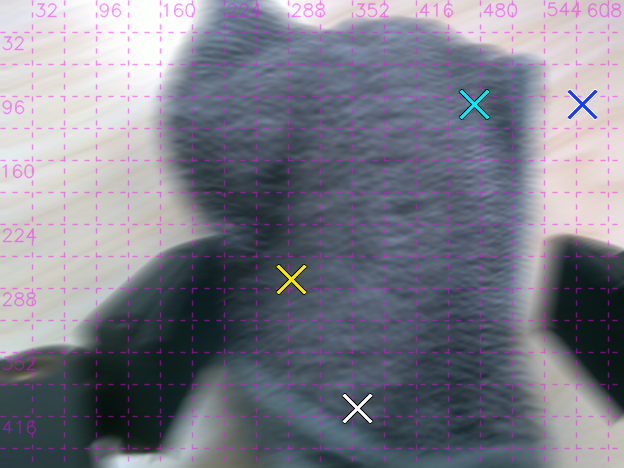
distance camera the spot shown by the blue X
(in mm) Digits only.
169
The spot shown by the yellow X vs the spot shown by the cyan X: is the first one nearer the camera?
Yes
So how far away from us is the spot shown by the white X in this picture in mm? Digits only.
77
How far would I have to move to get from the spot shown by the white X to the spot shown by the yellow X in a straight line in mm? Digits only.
27
